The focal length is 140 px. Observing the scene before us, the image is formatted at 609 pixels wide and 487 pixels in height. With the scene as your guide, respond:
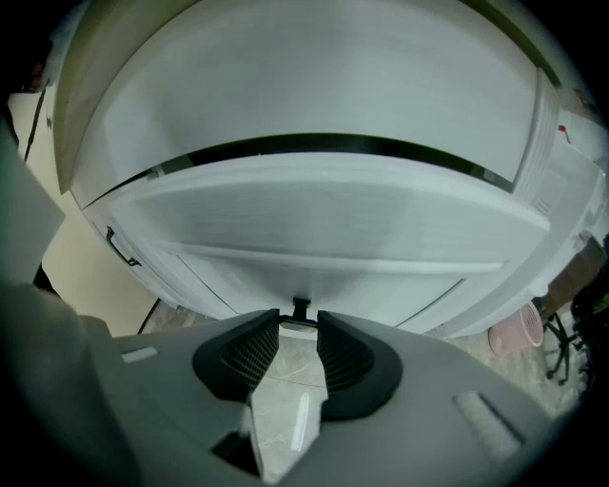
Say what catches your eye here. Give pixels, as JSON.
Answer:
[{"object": "small dark drawer handle", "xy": [300, 310]}, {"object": "white drawer", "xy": [324, 229]}]

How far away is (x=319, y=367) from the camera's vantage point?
0.458 metres

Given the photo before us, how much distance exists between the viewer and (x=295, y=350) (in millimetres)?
512

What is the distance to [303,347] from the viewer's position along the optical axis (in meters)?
0.519

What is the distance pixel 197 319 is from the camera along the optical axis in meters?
0.589

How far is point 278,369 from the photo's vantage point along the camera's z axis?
45.8 centimetres
